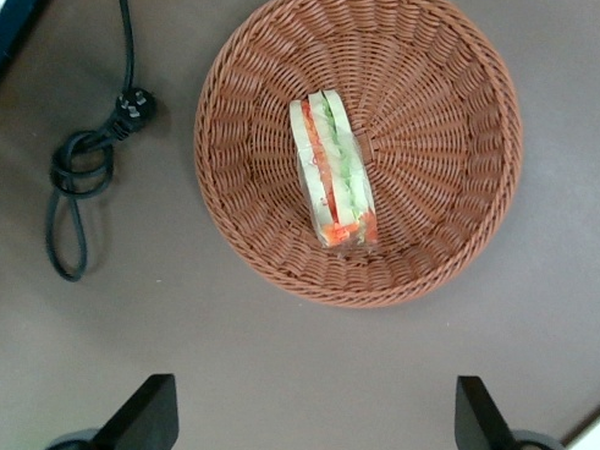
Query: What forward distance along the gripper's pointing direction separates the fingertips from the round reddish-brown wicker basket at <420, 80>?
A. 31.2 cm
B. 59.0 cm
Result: A
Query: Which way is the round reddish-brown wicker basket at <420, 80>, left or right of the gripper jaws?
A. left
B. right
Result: B
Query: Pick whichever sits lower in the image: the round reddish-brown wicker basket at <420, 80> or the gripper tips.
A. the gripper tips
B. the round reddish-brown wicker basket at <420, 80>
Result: A
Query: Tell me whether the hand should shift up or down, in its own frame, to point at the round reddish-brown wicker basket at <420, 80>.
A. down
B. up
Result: B
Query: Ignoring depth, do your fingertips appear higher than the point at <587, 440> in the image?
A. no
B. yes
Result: B
